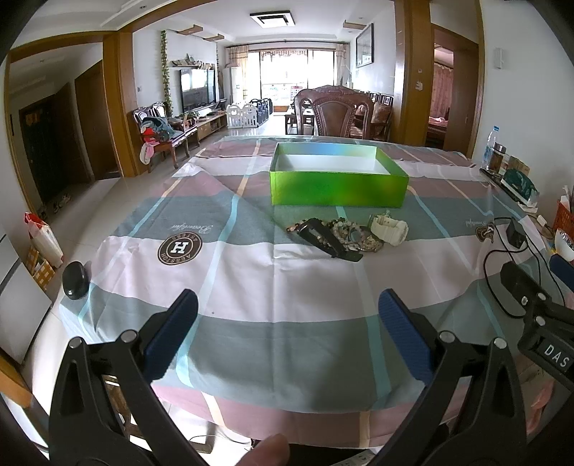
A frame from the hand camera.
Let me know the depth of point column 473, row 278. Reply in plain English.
Relative to the camera, point column 473, row 278 sits at a depth of 25.9 cm.
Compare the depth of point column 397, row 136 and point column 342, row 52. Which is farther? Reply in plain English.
Ranking point column 397, row 136 and point column 342, row 52 by depth, the farther comes out as point column 342, row 52.
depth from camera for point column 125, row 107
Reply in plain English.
Relative to the camera, point column 125, row 107 sits at a depth of 211.3 cm.
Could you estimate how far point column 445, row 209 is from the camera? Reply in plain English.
The camera's distance to point column 445, row 209 comes out to 42.4 cm.
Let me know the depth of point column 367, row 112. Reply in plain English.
The depth of point column 367, row 112 is 105.9 cm.
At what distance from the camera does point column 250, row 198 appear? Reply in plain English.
The scene depth at point column 250, row 198 is 45.5 cm.
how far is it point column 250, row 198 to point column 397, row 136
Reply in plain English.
The distance from point column 250, row 198 to point column 397, row 136 is 237.9 cm.
